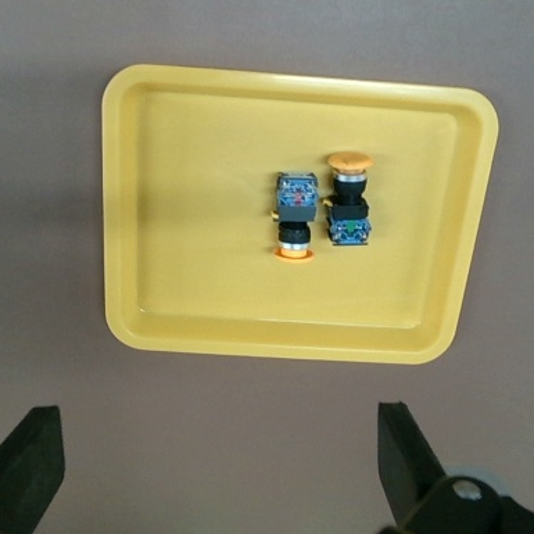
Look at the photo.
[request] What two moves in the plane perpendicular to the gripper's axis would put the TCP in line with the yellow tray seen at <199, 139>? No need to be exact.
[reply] 1 inch left, 4 inches up
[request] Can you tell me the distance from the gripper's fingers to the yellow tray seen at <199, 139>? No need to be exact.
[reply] about 14 inches
